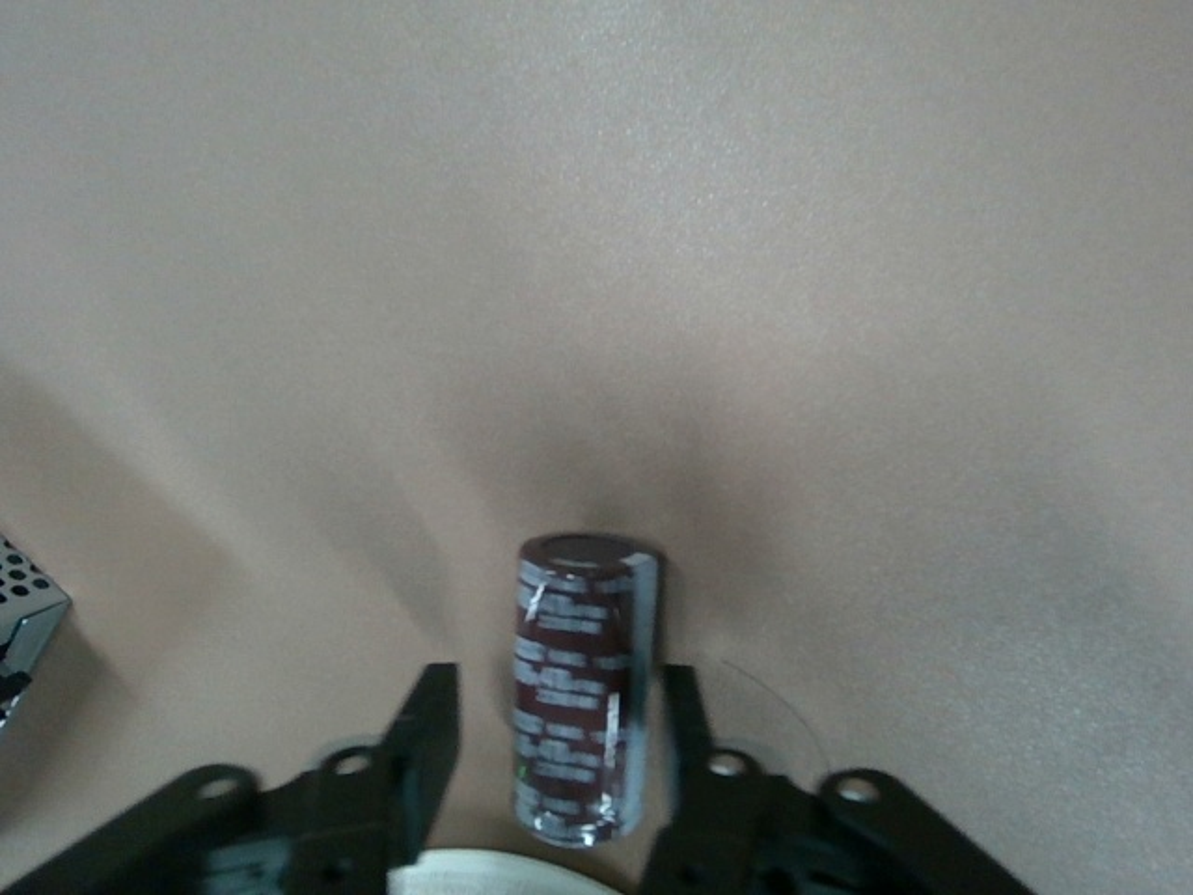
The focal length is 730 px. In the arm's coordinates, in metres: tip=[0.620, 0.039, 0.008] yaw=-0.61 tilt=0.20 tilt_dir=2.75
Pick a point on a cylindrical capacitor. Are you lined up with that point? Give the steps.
Cylindrical capacitor: at (580, 685)
Spot straight below the gripper: (557, 728)
Gap right in the image ≈ 0.010 m
Gap up in the image ≈ 0.018 m
Image right, in the arm's axes = (cos(yaw), sin(yaw)) = (cos(-0.61), sin(-0.61)) = (0.820, -0.573)
Image up, in the arm's axes = (-sin(yaw), cos(yaw)) = (0.573, 0.820)
Move = gap right × image right + gap up × image up = 0.010 × (0.820, -0.573) + 0.018 × (0.573, 0.820) = (0.019, 0.009) m
Target = tip + move = (0.620, 0.039) + (0.019, 0.009) = (0.639, 0.048) m
Distance to move = √(0.019² + 0.009²) = 0.021 m
Lined up (within 0.02 m)? 0.021 ≥ 0.02, so no
